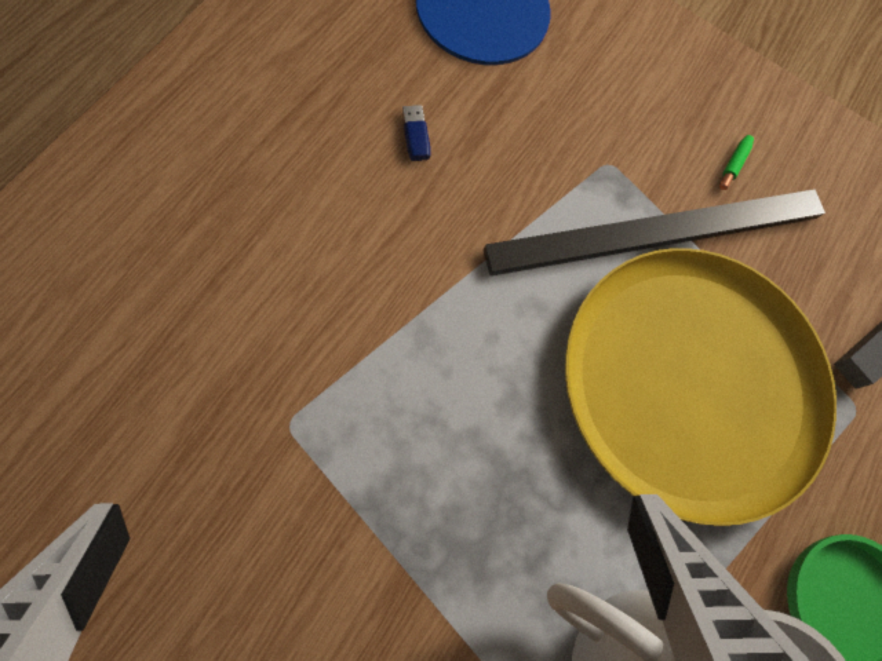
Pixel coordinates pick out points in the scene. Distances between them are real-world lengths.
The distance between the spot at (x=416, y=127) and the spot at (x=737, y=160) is 8.1 in.
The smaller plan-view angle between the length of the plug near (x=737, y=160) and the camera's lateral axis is 58 deg.
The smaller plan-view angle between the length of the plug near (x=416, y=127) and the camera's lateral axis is 81 deg.
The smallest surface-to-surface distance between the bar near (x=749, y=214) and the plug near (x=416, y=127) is 2.6 in.
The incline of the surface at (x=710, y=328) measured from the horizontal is 0 deg.
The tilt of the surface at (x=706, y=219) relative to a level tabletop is 0 deg.
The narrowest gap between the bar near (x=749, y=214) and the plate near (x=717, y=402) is 0.3 in.
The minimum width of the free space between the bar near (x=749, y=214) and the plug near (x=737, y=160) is 0.5 in.
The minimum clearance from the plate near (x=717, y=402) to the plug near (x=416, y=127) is 4.9 in.
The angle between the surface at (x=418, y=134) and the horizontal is 1 deg.
